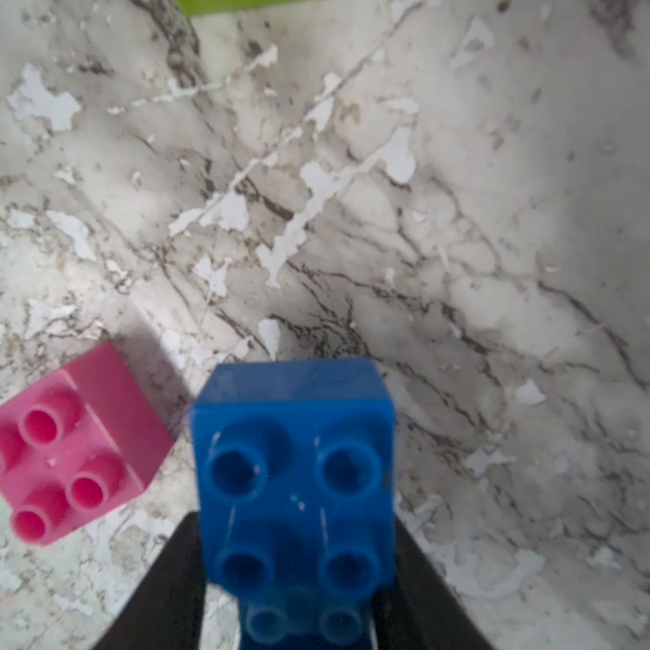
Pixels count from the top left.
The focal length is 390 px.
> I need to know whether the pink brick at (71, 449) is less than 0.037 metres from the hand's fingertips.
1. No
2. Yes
1. No
